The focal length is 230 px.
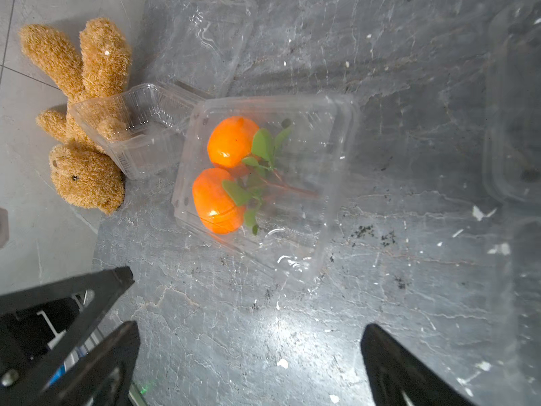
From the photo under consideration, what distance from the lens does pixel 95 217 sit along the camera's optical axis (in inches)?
20.03

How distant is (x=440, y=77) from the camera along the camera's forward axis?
0.617ft

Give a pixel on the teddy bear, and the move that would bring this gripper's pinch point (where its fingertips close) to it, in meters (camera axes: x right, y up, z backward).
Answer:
(86,177), offset (-0.316, 0.092, -0.277)

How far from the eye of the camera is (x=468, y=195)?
0.569ft

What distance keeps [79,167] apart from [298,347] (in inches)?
16.72

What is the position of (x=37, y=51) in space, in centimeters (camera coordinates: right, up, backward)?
(-38.5, 23.3, -34.4)

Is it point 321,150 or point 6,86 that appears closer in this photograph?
point 321,150

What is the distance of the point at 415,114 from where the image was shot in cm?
19.4

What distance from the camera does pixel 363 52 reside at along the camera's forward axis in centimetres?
21.9

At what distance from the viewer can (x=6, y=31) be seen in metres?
0.35

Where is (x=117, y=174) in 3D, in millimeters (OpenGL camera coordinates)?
(-294, 51, -411)

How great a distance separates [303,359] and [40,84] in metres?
0.61

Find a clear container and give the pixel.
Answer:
(326, 140)

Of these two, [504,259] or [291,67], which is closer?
[504,259]

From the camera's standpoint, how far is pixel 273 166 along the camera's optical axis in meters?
0.25

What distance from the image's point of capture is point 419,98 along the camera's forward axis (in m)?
0.19

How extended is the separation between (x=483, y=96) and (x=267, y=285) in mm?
230

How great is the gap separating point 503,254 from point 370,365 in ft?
0.44

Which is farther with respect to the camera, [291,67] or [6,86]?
[6,86]
